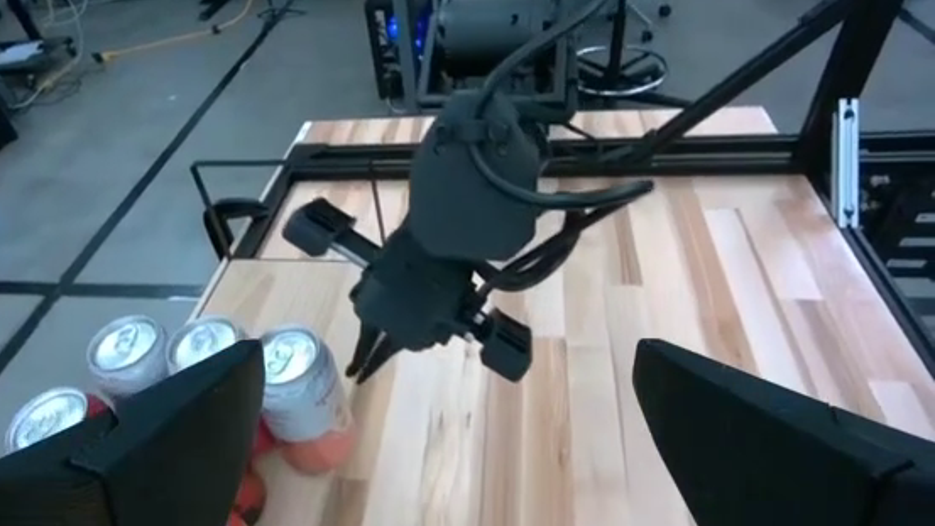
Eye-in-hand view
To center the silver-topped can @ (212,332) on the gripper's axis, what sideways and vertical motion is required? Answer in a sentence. In the gripper's own frame, pointing the fingers straight at the silver-topped can @ (212,332) calls for a shift of 155 millimeters left and 135 millimeters down.
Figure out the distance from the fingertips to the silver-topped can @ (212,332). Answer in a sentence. The straight-line distance between the gripper tips and the silver-topped can @ (212,332) is 348 millimeters.
